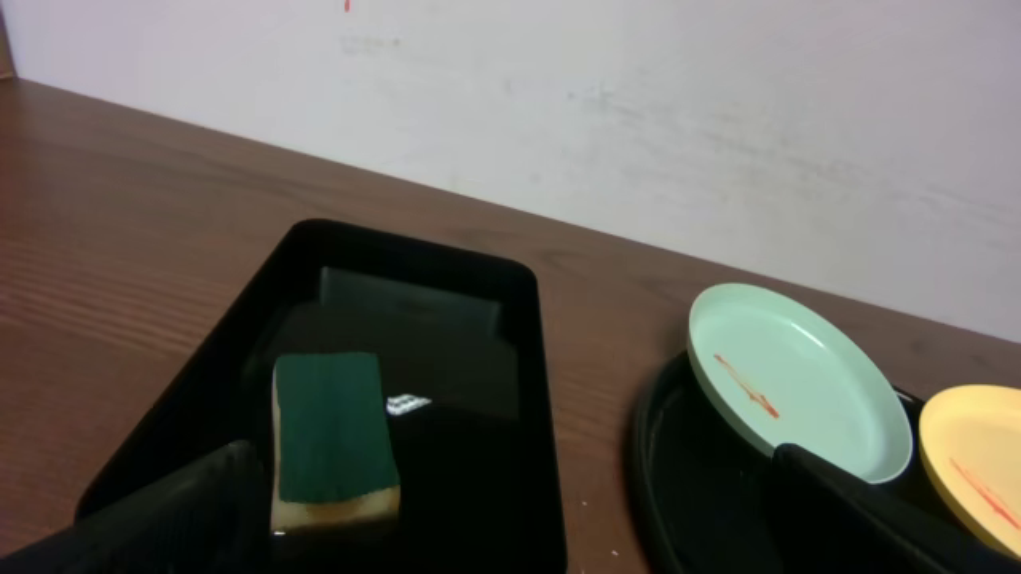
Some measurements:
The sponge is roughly 2.2 inches across.
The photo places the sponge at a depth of 10.0 inches.
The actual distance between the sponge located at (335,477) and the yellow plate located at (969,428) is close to 19.2 inches.
